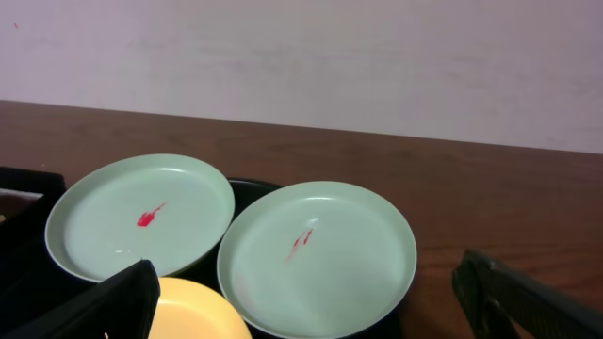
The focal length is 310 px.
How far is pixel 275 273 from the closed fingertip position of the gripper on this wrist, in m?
0.21

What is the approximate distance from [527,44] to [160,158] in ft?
1.98

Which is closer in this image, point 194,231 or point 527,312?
point 527,312

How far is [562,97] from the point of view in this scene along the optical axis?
21.08 inches

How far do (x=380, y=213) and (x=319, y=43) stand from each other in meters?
0.35

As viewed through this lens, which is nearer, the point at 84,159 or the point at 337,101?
the point at 84,159

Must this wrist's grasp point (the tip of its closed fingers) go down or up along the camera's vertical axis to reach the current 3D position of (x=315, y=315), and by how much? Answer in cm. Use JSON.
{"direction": "down", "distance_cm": 8.9}

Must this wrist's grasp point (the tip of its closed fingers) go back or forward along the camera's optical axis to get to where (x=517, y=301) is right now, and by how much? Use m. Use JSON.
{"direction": "back", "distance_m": 0.025}

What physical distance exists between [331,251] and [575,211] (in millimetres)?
361

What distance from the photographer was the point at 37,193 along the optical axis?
37.9 centimetres

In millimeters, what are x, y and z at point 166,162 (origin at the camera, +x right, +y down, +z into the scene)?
(-172, -8, 395)

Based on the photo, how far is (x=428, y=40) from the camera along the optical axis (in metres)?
0.53

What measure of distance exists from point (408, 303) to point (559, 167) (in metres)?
0.45

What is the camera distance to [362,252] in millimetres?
301

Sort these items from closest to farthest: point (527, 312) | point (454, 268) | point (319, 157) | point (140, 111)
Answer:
point (527, 312) → point (454, 268) → point (319, 157) → point (140, 111)

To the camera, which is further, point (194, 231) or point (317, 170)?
point (317, 170)

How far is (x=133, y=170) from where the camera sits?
14.99 inches

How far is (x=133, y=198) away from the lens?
0.35m

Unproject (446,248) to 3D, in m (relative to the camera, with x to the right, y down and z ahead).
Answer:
(0.166, 0.090, 0.343)

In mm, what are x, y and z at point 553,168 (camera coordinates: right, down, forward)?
(437, 0, 519)

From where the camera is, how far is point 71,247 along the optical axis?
0.29 metres

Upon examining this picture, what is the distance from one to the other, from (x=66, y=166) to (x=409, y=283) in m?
0.50

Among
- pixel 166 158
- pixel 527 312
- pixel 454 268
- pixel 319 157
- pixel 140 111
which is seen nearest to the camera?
pixel 527 312

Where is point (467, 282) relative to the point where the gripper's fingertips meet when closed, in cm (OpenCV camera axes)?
(5.1, -0.1, -0.4)

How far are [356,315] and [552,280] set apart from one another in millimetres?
220

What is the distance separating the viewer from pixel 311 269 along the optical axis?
292 millimetres

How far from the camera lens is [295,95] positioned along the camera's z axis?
598 mm
